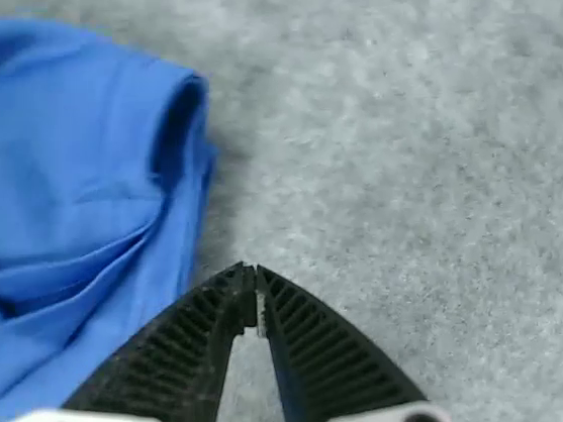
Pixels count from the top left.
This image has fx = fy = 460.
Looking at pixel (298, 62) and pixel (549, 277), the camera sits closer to pixel (298, 62).
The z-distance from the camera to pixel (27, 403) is 16.2 cm.
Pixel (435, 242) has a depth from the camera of 20.4 cm.
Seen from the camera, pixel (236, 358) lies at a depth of 19.7 cm.
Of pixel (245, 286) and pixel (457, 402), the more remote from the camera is pixel (457, 402).
